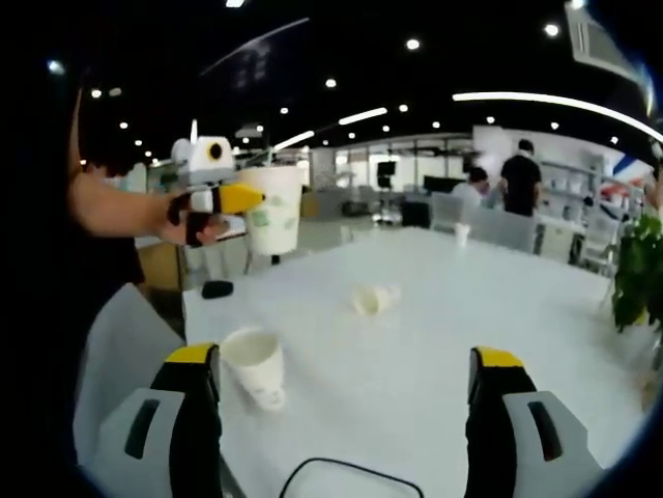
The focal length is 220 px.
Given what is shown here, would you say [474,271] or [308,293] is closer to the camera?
[308,293]

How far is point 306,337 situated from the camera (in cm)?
38.5

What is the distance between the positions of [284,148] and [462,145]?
15.777ft

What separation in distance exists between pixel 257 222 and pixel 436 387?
0.317 metres

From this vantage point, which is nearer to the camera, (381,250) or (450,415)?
(450,415)

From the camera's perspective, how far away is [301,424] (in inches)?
8.29

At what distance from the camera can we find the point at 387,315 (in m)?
0.448

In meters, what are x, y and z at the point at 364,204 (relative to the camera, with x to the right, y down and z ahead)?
(0.577, -1.261, 5.774)

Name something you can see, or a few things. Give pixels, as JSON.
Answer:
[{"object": "potted plant", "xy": [634, 275]}]

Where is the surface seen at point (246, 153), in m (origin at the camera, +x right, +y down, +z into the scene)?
(-2.705, -2.778, 5.305)

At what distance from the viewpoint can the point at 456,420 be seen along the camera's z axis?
192mm

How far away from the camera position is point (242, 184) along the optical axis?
0.597 ft

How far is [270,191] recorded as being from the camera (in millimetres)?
180

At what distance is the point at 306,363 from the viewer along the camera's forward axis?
32.2 cm

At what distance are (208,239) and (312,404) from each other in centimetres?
26.4

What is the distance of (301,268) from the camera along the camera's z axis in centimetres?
71.3

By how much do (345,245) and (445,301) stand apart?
0.545 m

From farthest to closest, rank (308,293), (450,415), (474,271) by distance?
(474,271), (308,293), (450,415)
